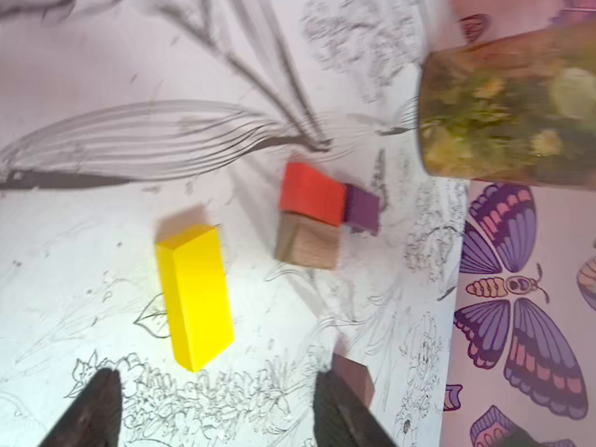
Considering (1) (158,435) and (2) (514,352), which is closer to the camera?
(1) (158,435)

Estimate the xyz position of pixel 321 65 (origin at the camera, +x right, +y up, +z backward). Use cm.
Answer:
(1.6, 11.1, -28.2)

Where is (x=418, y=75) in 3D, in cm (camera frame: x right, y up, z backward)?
(13.4, 16.3, -46.0)

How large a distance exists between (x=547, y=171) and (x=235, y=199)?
36.1 cm

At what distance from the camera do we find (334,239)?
11.55 inches

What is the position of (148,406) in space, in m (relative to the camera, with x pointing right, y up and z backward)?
(-0.073, -0.082, -0.183)

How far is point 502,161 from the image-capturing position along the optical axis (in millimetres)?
447

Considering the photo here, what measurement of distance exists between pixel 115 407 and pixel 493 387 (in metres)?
0.719

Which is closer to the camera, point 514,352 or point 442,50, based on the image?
point 442,50

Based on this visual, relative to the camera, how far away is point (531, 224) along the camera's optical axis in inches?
27.68

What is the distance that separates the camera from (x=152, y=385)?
0.605ft

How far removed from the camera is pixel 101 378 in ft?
0.283

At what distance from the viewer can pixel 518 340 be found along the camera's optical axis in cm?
69.1

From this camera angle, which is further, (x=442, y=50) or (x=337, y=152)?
(x=442, y=50)

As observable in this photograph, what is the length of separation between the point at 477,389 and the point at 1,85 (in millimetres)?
759

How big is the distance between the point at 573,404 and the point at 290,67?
0.637 metres

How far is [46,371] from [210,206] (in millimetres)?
102

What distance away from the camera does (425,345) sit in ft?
1.894

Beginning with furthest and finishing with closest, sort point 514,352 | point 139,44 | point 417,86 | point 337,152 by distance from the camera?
point 514,352 → point 417,86 → point 337,152 → point 139,44

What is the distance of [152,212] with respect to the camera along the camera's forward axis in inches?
6.71

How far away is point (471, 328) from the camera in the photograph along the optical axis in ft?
2.374

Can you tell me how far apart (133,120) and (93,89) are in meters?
0.022

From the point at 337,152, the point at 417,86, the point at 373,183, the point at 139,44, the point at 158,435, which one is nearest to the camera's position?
the point at 139,44
